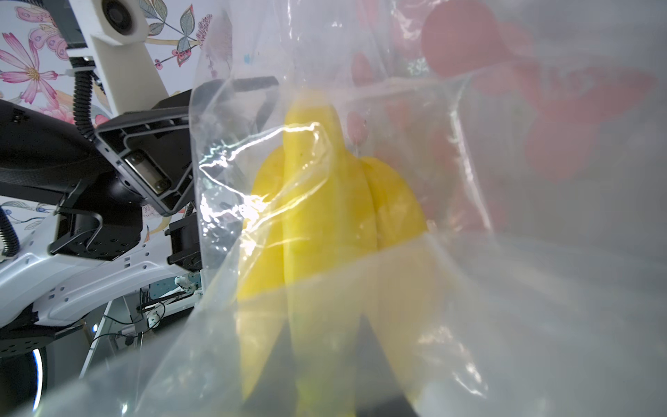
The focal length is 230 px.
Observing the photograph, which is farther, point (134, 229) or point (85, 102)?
point (134, 229)

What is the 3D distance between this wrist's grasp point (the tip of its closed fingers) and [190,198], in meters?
0.126

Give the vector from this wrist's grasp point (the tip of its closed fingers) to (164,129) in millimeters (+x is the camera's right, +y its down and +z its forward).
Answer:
(-96, -89, 43)

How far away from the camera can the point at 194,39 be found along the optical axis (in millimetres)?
558

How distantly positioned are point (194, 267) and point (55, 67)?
0.482 m

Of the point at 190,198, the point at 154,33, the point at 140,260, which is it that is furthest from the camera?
the point at 154,33

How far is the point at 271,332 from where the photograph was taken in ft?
0.242

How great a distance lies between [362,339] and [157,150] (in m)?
0.157

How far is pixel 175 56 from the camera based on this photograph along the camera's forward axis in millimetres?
553

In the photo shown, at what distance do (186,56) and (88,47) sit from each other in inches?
20.20

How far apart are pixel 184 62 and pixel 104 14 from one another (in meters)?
0.513

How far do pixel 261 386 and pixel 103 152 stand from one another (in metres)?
0.158

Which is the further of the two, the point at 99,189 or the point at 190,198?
the point at 99,189

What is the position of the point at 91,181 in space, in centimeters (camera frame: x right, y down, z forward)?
(-19.3, -1.4, 19.2)

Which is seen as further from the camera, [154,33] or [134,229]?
[154,33]

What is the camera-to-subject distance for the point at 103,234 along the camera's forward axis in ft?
0.712

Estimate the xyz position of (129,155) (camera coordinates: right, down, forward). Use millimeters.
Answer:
(-121, -25, 143)

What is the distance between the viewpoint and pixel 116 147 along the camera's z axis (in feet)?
0.462

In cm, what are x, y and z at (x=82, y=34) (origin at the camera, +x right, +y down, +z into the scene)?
(-15.0, -9.5, 14.3)

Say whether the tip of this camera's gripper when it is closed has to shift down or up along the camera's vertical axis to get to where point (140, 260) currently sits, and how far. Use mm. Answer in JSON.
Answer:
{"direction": "down", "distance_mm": 34}

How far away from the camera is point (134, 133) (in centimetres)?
13.6

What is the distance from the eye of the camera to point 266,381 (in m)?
0.064

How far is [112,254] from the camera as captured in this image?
23.9 cm

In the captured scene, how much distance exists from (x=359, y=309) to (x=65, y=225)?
0.279 metres

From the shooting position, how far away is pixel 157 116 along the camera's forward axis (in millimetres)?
131

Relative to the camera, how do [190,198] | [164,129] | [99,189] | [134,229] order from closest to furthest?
[164,129] → [190,198] → [99,189] → [134,229]
